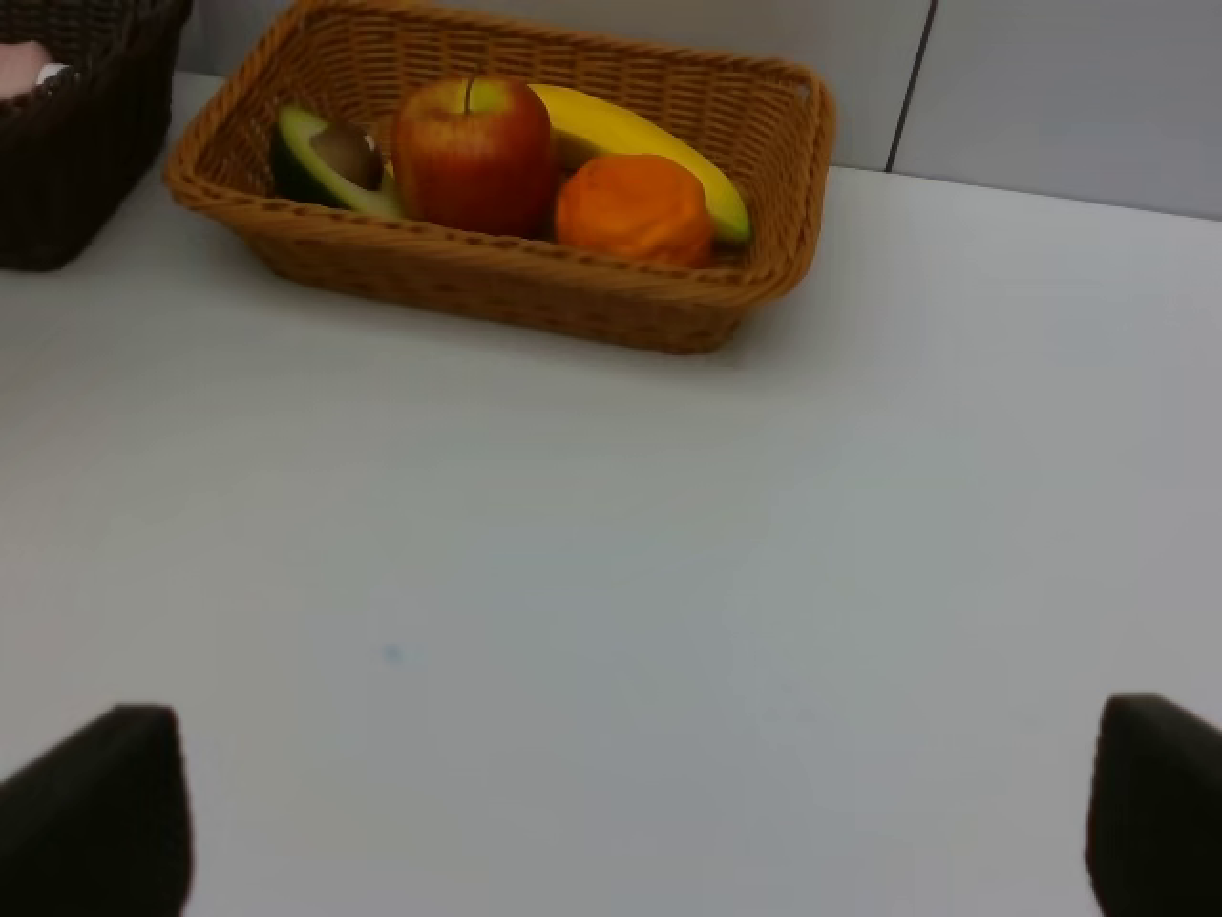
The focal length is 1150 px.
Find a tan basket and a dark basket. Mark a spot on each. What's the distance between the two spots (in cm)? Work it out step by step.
Tan basket: pixel (478, 287), depth ~ 53.5 cm
Dark basket: pixel (77, 134), depth ~ 53.1 cm
Offset in the image plane ~ 19.5 cm
Depth offset = 53.5 - 53.1 = 0.4 cm
Distance = sqrt(offset in the image plane**2 + depth offset**2) = sqrt(19.5**2 + 0.4**2) = 19.5 cm
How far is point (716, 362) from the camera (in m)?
0.56
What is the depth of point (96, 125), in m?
0.55
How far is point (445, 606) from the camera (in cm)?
45.3
